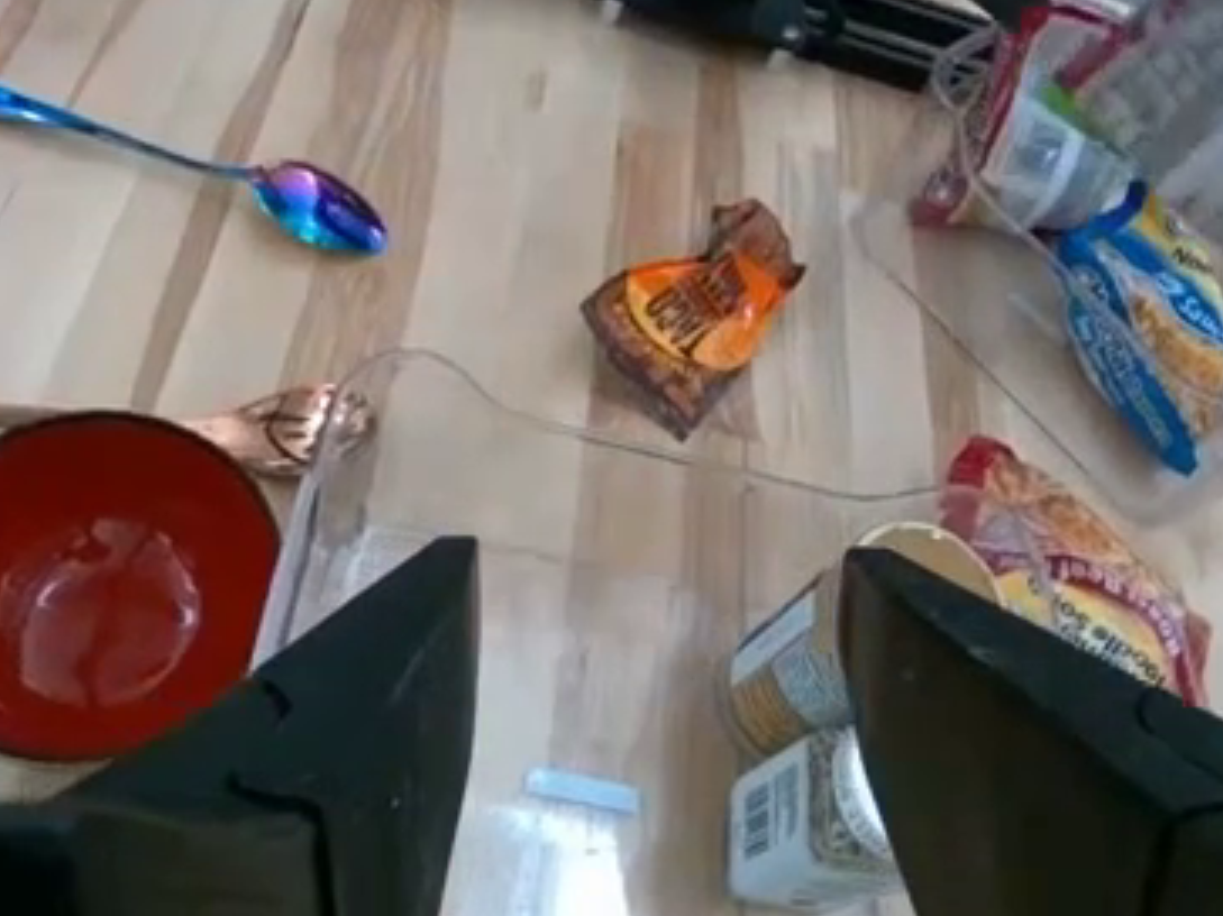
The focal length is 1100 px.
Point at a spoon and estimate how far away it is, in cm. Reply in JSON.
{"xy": [311, 200], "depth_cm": 49.5}
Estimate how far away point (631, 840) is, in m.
0.40
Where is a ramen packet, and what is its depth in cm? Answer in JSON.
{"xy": [1174, 351], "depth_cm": 55.7}
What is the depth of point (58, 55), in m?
0.52
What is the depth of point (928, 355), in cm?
57.5
